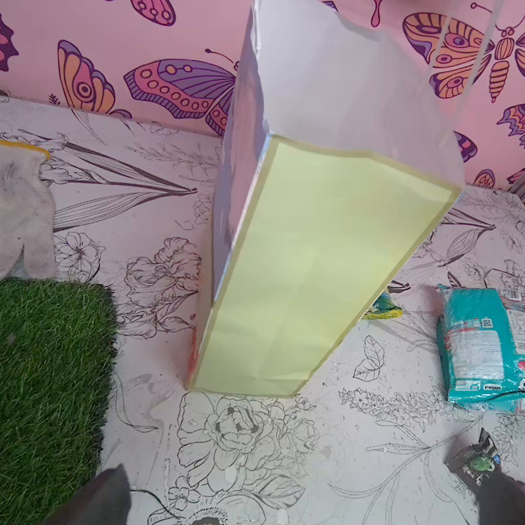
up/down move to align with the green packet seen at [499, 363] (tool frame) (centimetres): 19 down
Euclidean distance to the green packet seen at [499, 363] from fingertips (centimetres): 43
